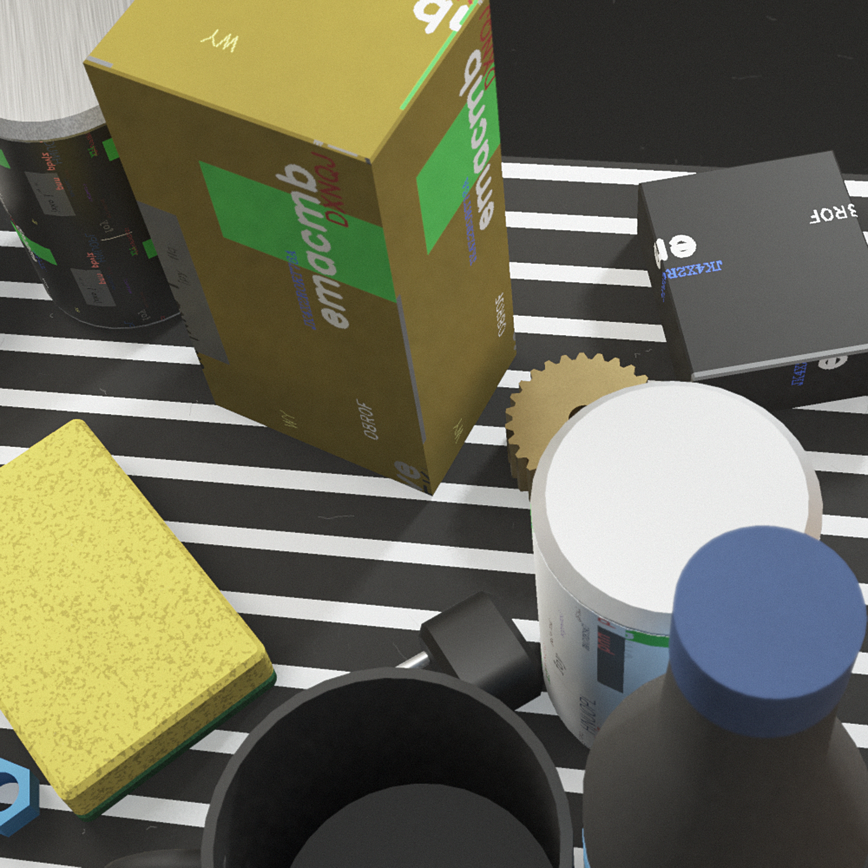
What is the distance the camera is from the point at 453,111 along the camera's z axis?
1.365 ft

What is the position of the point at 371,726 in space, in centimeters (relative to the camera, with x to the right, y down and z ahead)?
(-1.7, 8.1, 42.7)

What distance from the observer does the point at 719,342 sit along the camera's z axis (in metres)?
0.512

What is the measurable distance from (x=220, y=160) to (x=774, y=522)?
6.82 inches

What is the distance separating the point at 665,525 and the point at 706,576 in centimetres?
14.1

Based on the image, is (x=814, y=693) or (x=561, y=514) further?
(x=561, y=514)

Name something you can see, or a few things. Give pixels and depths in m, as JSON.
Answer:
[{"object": "box", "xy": [325, 211], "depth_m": 0.409}, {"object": "charger", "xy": [481, 650], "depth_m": 0.468}]

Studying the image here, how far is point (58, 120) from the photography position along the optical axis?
481 mm

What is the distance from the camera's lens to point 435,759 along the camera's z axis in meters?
0.450

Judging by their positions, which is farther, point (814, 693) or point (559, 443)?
point (559, 443)

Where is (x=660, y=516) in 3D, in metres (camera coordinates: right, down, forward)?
(0.057, 0.021, 0.390)

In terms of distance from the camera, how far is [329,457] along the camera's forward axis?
537mm

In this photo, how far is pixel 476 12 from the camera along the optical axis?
406mm

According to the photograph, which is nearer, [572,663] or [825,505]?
[572,663]

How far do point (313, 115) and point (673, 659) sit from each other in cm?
19.2

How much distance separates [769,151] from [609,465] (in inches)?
47.27

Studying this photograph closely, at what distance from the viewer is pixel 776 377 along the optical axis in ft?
1.678

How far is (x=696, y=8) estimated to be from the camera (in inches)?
64.55
